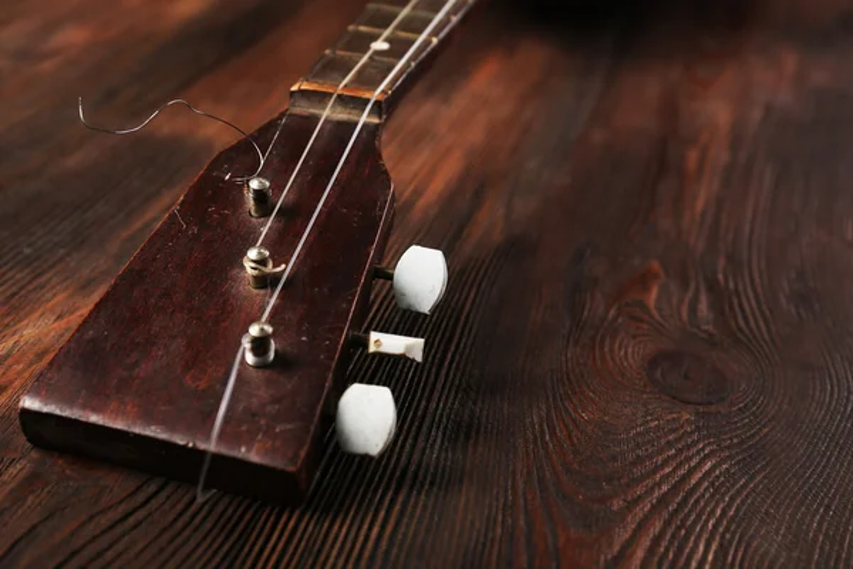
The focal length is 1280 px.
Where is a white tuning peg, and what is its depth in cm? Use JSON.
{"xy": [366, 418], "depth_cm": 34.5}
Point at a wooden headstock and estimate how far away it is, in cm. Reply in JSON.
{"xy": [209, 315], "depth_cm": 36.2}
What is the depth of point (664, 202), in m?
0.493
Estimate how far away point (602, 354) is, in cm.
41.1
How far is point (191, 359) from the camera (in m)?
0.351
